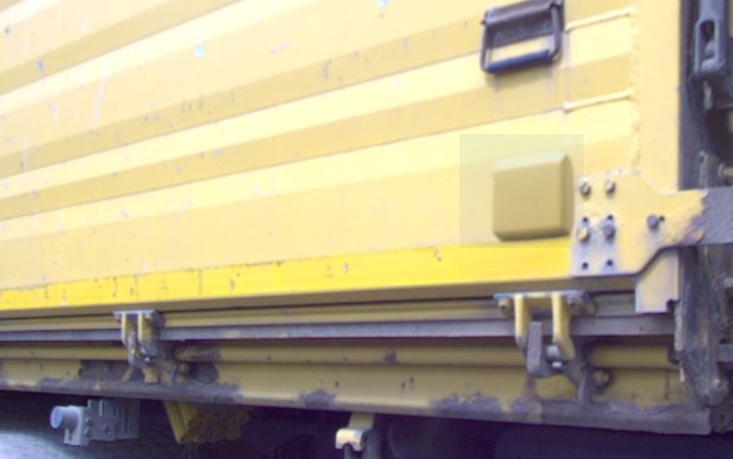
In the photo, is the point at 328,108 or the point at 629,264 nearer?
the point at 629,264

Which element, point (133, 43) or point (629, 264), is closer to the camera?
point (629, 264)

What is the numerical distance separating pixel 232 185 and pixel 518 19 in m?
0.89

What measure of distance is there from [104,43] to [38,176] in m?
0.32

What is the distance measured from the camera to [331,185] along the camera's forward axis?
1.86m

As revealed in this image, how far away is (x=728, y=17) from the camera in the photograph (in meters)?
1.06

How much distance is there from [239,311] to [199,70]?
1.36ft

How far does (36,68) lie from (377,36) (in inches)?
33.7

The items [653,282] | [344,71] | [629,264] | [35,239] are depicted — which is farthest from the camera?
[35,239]

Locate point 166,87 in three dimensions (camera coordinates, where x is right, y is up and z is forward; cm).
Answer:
(-35, 24, 163)

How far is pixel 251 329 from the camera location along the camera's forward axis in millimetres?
1544

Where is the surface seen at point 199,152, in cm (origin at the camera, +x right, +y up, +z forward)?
(-35, 15, 194)

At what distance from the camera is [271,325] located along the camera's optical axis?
158cm

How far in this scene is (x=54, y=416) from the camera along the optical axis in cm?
274

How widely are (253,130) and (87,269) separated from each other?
53 cm

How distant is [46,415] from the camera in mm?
2769

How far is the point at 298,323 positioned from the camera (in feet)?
4.93

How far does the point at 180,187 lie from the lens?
1.94m

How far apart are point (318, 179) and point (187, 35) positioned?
32cm

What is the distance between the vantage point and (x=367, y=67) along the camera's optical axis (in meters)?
1.80

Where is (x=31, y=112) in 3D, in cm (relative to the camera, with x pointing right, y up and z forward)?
(-67, 22, 188)

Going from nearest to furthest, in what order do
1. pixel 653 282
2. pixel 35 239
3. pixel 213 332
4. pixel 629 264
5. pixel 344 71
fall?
pixel 629 264
pixel 653 282
pixel 213 332
pixel 344 71
pixel 35 239

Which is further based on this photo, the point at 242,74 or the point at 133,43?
the point at 242,74
